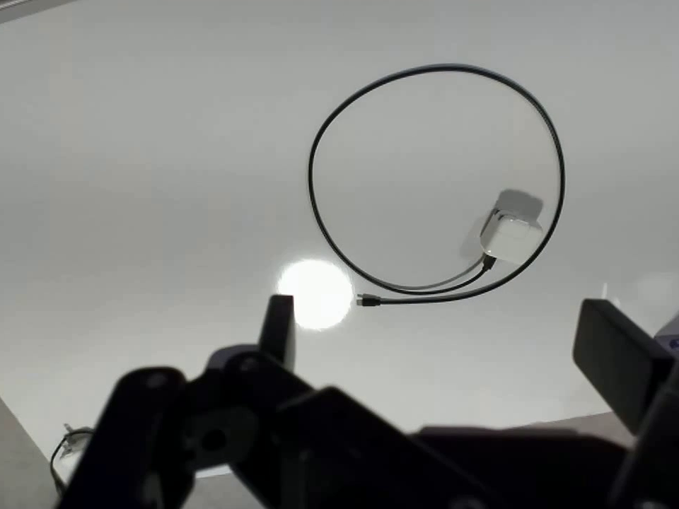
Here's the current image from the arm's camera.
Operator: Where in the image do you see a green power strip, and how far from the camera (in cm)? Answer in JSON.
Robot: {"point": null, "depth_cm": null}
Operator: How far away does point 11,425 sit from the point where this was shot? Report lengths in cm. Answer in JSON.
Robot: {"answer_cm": 70.5}
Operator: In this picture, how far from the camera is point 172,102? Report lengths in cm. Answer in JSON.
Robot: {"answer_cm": 48.0}
